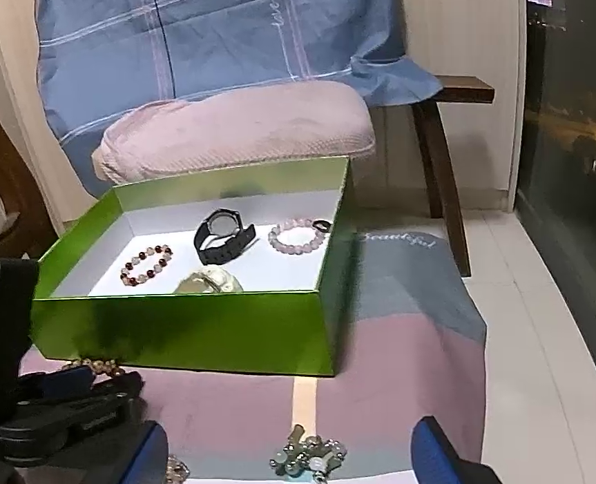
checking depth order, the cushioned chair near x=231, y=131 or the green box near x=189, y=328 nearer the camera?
That would be the green box.

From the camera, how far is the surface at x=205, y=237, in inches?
Around 16.7 in.

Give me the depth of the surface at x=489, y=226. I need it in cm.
Depth: 117.2 cm.

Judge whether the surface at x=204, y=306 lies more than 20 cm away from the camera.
yes

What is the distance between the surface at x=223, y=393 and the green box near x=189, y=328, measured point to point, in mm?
Roughly 51 mm in a straight line.

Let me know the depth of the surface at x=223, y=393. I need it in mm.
About 271 mm from the camera.

